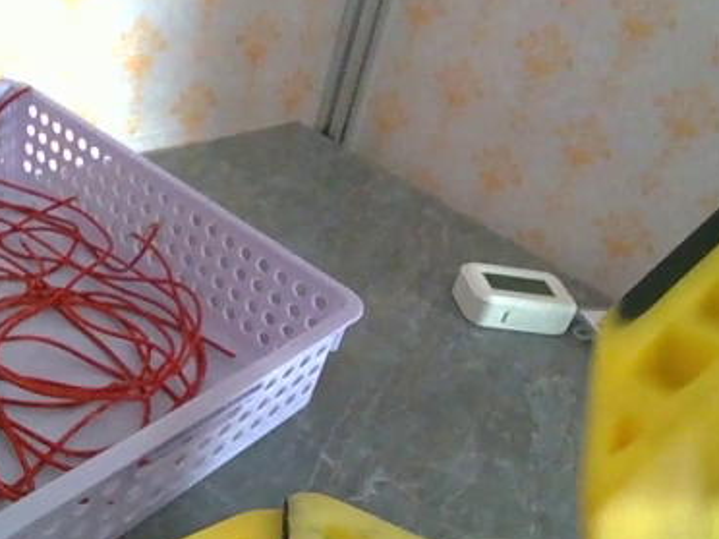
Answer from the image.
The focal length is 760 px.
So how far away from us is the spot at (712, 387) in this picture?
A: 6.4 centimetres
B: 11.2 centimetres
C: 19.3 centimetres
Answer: B
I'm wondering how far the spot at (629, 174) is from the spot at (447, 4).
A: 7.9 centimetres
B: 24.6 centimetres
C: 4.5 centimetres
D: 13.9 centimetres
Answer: B
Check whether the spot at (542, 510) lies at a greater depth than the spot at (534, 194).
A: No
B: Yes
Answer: A
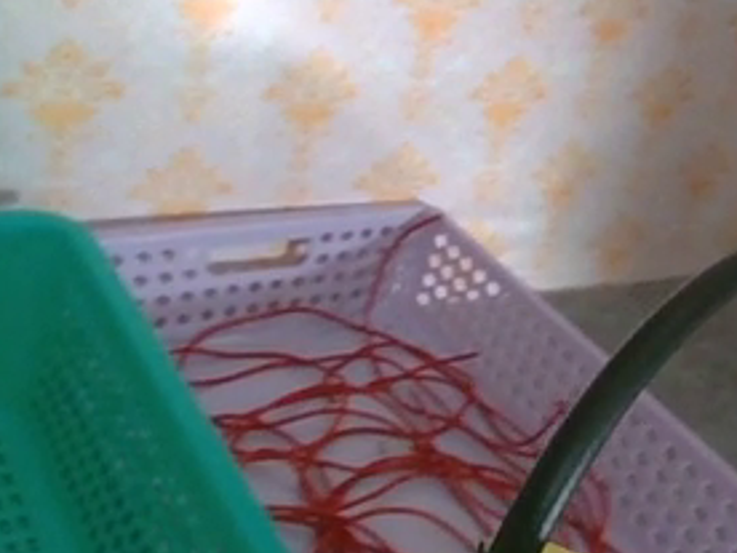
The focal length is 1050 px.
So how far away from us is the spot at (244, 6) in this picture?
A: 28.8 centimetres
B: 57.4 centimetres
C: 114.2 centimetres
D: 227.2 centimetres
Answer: B
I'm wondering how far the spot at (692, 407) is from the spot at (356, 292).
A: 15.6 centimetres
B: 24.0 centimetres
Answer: B
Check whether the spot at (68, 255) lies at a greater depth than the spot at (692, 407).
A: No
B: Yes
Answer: A
